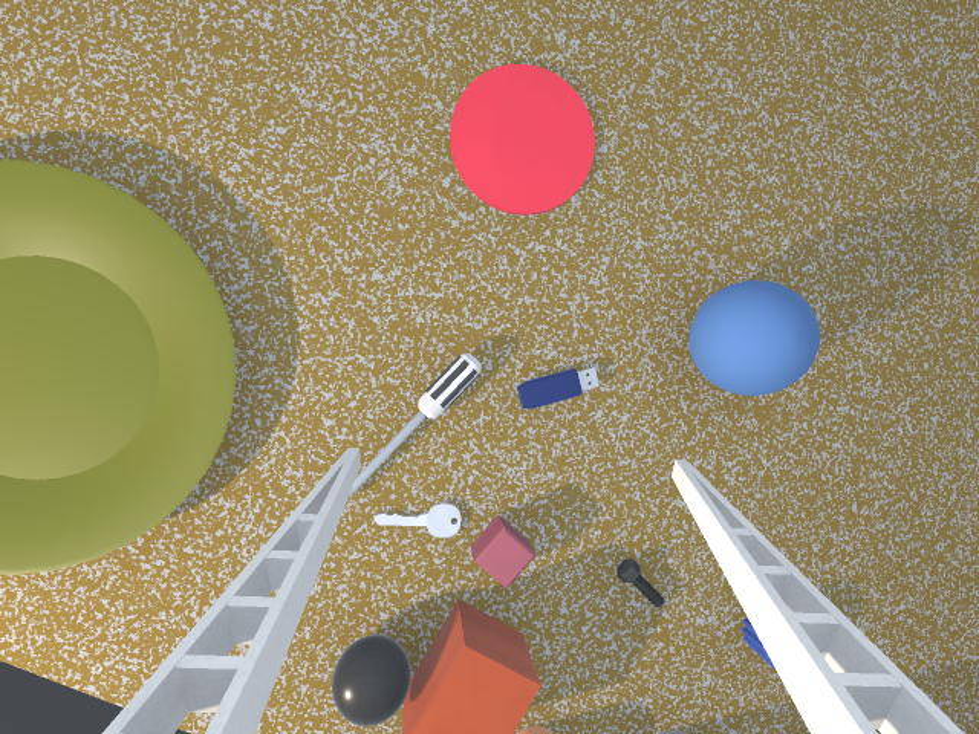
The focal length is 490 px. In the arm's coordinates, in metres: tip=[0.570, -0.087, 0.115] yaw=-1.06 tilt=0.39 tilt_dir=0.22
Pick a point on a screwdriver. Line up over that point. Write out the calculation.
Screwdriver: pixel (430, 405)
Going straight down, the gripper lands at: (460, 397)
Gap right in the picture ≈ -0.019 m
Gap up in the picture ≈ -0.004 m
Picture right, in the arm's axes = (cos(yaw), sin(yaw)) = (cos(-1.06), sin(-1.06)) = (0.489, -0.872)
Picture up, in the arm's axes = (-sin(yaw), cos(yaw)) = (0.872, 0.489)
Move = gap right × picture right + gap up × picture up = -0.019 × (0.489, -0.872) + (-0.004) × (0.872, 0.489) = (-0.013, 0.015) m
Goal = tip + move = (0.570, -0.087) + (-0.013, 0.015) = (0.557, -0.072) m
Length of the move = √((-0.013)² + 0.015²) = 0.01985 m
Lined up before the move (within 0.02 m)? 0.01985 < 0.02, so yes
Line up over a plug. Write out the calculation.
Plug: pixel (556, 387)
Going straight down, the gripper lands at: (460, 397)
Gap right in the picture ≈ 0.056 m
Gap up in the picture ≈ 0.009 m
Picture right, in the arm's axes = (cos(yaw), sin(yaw)) = (cos(-1.06), sin(-1.06)) = (0.489, -0.872)
Picture up, in the arm's axes = (-sin(yaw), cos(yaw)) = (0.872, 0.489)
Move = gap right × picture right + gap up × picture up = 0.056 × (0.489, -0.872) + 0.009 × (0.872, 0.489) = (0.035, -0.044) m
Goal = tip + move = (0.570, -0.087) + (0.035, -0.044) = (0.605, -0.131) m
Length of the move = √(0.035² + (-0.044)²) = 0.056 m
Lined up before the move (within 0.02 m)? 0.056 ≥ 0.02, so no
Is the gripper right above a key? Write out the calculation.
Key: pixel (430, 519)
Going straight down, the gripper lands at: (460, 397)
Gap right in the picture ≈ -0.016 m
Gap up in the picture ≈ -0.074 m
Picture right, in the arm's axes = (cos(yaw), sin(yaw)) = (cos(-1.06), sin(-1.06)) = (0.489, -0.872)
Picture up, in the arm's axes = (-sin(yaw), cos(yaw)) = (0.872, 0.489)
Move = gap right × picture right + gap up × picture up = -0.016 × (0.489, -0.872) + (-0.074) × (0.872, 0.489) = (-0.072, -0.022) m
Goal = tip + move = (0.570, -0.087) + (-0.072, -0.022) = (0.498, -0.109) m
Length of the move = √((-0.072)² + (-0.022)²) = 0.075 m
Lined up (within 0.02 m)? 0.075 ≥ 0.02, so no
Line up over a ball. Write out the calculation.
Ball: pixel (370, 681)
Going straight down, the gripper lands at: (460, 397)
Gap right in the picture ≈ -0.044 m
Gap up in the picture ≈ -0.145 m
Picture right, in the arm's axes = (cos(yaw), sin(yaw)) = (cos(-1.06), sin(-1.06)) = (0.489, -0.872)
Picture up, in the arm's axes = (-sin(yaw), cos(yaw)) = (0.872, 0.489)
Move = gap right × picture right + gap up × picture up = -0.044 × (0.489, -0.872) + (-0.145) × (0.872, 0.489) = (-0.148, -0.033) m
Goal = tip + move = (0.570, -0.087) + (-0.148, -0.033) = (0.422, -0.120) m
Length of the move = √((-0.148)² + (-0.033)²) = 0.152 m
Lined up before the move (within 0.02 m)? 0.152 ≥ 0.02, so no
